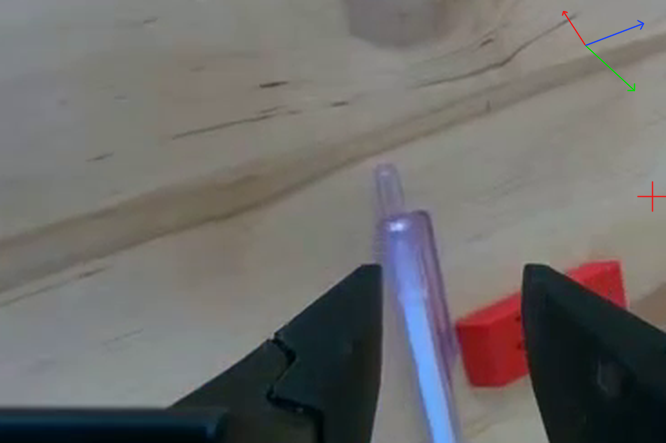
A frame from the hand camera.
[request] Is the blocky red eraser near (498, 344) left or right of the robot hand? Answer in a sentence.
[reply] With respect to the fingers, the blocky red eraser near (498, 344) is located on the right.
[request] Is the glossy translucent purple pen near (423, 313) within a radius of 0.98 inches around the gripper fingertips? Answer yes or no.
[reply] No
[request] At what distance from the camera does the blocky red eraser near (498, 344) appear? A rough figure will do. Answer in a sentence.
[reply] Measured from the camera, the blocky red eraser near (498, 344) is 6 inches away.
